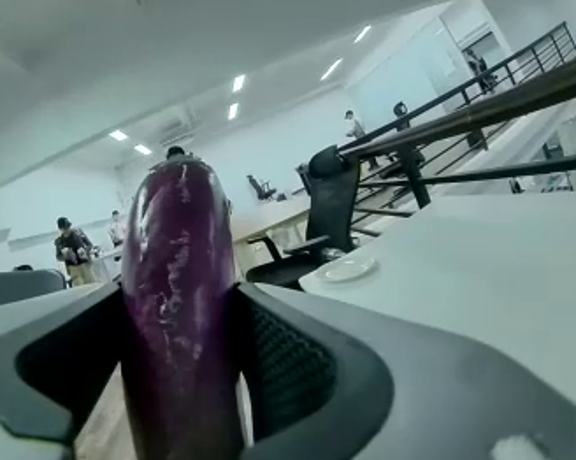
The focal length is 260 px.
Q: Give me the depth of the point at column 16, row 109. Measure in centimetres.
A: 172.6 cm
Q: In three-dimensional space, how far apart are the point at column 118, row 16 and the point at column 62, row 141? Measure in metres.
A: 1.590 m
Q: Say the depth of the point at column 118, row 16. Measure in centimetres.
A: 183.5 cm
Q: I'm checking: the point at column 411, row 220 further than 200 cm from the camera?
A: no
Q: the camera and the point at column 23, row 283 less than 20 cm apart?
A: yes
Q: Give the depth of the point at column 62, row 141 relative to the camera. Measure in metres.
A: 1.985 m
